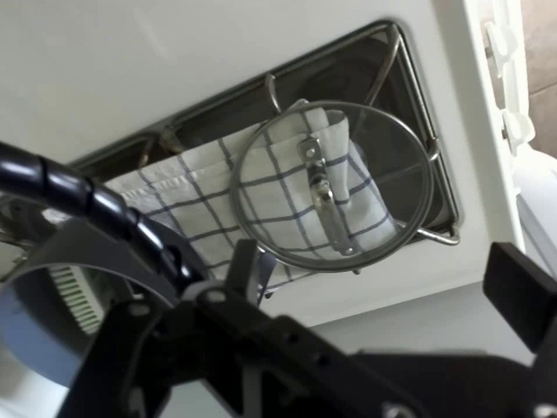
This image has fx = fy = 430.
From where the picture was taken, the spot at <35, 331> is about 0.404 m away.
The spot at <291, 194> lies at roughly 0.359 m from the camera.
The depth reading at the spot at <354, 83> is 0.340 m.
